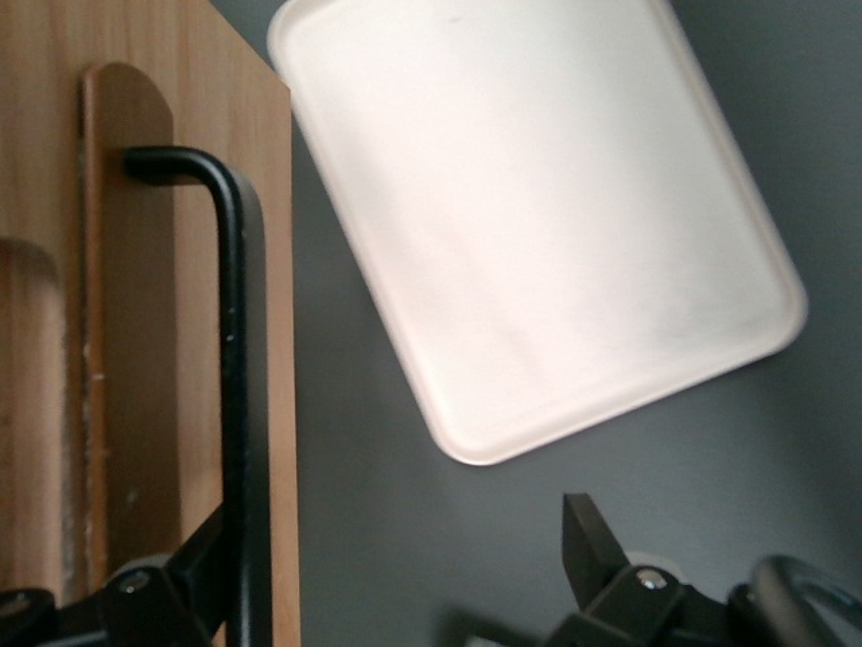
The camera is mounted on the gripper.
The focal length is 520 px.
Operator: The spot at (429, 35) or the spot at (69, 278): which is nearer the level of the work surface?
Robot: Of the spot at (429, 35) and the spot at (69, 278), the spot at (429, 35) is lower.
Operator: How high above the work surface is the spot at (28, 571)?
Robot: Measured up from the work surface, the spot at (28, 571) is at 28.9 cm.
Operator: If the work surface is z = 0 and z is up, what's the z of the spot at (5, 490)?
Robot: Relative to the work surface, the height of the spot at (5, 490) is 29.1 cm.
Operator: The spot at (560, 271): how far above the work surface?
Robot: Relative to the work surface, the height of the spot at (560, 271) is 0.0 cm.
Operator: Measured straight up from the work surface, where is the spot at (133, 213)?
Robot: Relative to the work surface, the height of the spot at (133, 213) is 26.5 cm.
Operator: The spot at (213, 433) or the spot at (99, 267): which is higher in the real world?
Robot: The one that's higher is the spot at (99, 267).
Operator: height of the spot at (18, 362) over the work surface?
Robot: Relative to the work surface, the height of the spot at (18, 362) is 28.8 cm.
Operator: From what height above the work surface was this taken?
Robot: The lens's height over the work surface is 39.1 cm.
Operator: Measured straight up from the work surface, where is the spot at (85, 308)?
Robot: Relative to the work surface, the height of the spot at (85, 308) is 28.0 cm.
